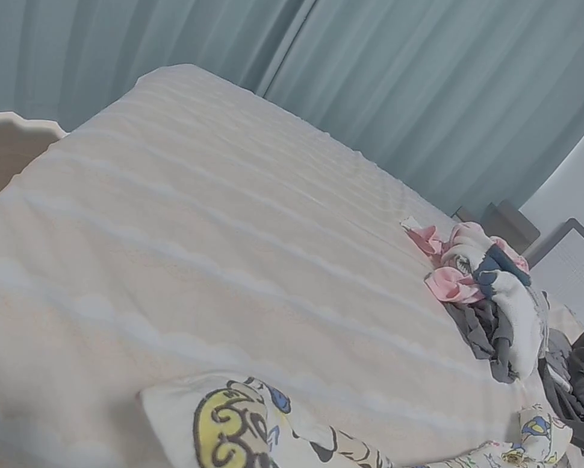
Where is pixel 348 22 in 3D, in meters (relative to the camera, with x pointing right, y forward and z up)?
(0.222, 1.064, 0.771)

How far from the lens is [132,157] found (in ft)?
0.987

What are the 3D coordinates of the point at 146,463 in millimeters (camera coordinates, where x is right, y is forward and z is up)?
(-61, 101, -97)

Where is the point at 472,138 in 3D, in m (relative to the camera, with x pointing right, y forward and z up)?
(0.879, 1.449, 0.486)

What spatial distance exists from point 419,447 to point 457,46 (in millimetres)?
1472

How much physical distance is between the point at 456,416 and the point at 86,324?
0.327m

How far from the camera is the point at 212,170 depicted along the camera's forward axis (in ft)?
1.215

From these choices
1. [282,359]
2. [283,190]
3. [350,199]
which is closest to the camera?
[282,359]

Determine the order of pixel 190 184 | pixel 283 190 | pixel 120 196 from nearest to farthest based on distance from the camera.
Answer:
pixel 120 196 < pixel 190 184 < pixel 283 190

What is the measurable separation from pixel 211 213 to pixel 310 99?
3.482 ft

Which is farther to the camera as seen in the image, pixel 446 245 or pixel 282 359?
pixel 446 245

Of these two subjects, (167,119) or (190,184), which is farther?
(167,119)

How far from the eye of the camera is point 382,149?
141.1 centimetres

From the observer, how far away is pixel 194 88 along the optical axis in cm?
66.9

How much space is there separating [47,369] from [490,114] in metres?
1.782

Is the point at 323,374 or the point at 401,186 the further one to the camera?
the point at 401,186

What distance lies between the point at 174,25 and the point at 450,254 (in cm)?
109.2

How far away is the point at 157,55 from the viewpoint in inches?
39.40

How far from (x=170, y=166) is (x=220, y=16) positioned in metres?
0.947

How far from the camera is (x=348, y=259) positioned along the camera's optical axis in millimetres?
378

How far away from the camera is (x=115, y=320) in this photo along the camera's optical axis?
0.149 metres

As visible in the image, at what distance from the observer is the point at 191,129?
1.489 feet

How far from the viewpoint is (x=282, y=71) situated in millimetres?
1121
